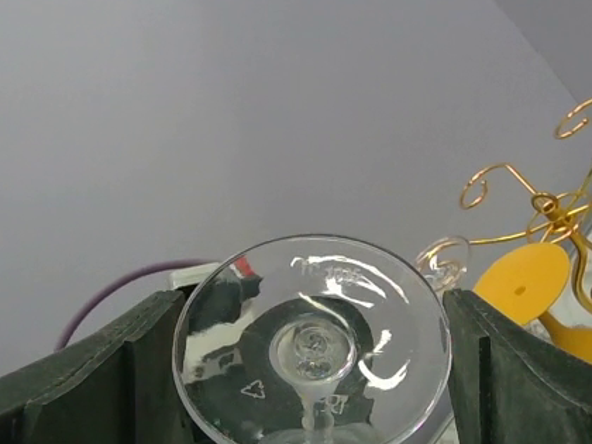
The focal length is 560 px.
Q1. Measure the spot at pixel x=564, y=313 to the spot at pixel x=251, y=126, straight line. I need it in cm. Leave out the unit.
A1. 52.9

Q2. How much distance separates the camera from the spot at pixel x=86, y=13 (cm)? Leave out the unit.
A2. 71.2

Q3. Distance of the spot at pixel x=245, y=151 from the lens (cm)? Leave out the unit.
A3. 77.1

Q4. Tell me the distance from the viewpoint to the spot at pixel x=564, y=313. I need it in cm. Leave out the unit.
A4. 78.6

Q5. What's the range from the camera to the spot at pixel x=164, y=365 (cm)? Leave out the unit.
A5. 13.1

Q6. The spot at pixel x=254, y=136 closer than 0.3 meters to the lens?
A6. No.

